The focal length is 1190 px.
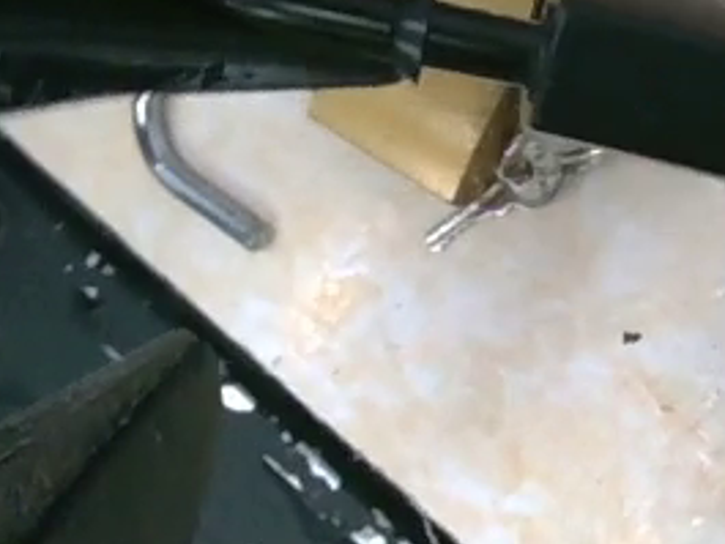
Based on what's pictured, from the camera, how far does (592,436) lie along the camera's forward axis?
0.30m

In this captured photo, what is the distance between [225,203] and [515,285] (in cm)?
9.0

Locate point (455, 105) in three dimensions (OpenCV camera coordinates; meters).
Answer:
(0.024, -0.042, 0.295)

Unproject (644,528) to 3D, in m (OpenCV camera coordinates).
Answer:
(0.070, 0.064, 0.291)

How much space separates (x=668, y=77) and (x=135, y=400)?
6.9 centimetres

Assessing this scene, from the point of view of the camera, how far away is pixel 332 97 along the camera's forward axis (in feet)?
1.04

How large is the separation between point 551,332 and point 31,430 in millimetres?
201

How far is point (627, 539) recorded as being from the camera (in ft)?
0.96

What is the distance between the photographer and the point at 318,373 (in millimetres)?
338

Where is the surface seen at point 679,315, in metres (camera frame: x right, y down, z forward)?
(0.078, 0.011, 0.285)

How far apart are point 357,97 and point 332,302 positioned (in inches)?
2.33

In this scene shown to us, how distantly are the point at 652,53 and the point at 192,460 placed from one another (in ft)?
0.24

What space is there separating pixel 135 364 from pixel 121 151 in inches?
9.54

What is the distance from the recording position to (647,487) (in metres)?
0.29

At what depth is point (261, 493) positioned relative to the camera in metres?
0.35

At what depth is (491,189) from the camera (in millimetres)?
307

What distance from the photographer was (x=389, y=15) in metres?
0.15

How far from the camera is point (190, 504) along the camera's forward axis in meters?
0.15

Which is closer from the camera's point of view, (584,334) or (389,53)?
(389,53)
